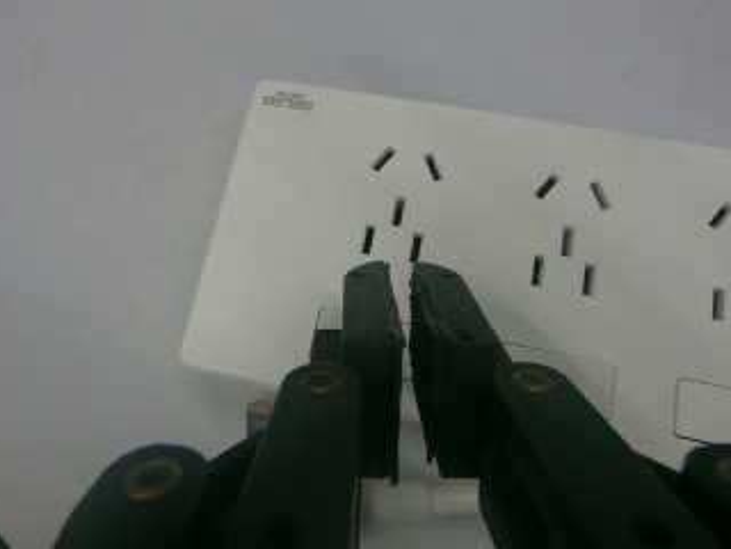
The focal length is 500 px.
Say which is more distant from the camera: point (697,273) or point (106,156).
point (106,156)
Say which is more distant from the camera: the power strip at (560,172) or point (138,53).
point (138,53)
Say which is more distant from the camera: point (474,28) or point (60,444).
point (474,28)
